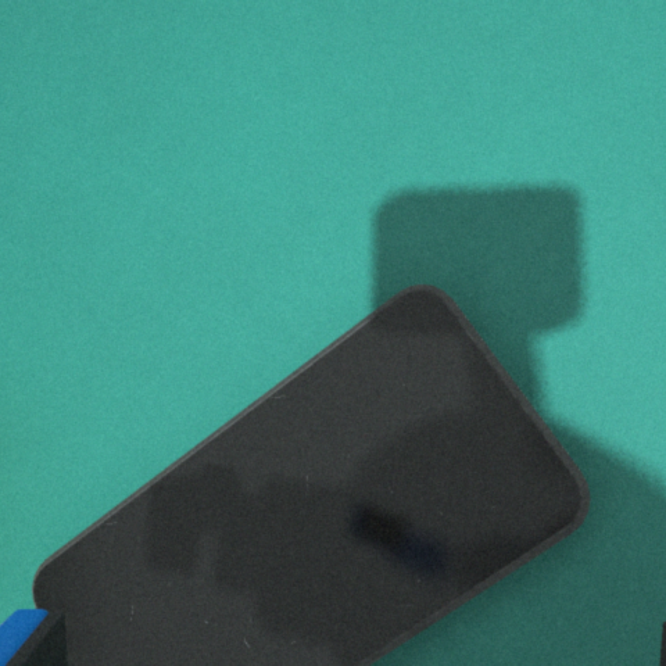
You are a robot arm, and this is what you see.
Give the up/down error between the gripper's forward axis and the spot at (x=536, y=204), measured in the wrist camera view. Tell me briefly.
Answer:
Offset is 66 millimeters up.
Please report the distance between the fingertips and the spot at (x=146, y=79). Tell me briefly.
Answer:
Close to 183 millimeters.
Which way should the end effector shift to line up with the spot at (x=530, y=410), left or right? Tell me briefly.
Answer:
Confirmed: right.
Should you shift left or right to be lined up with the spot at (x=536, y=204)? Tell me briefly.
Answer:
It's right for the spot at (x=536, y=204).
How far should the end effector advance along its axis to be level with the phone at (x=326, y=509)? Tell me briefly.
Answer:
Roughly 70 millimeters.
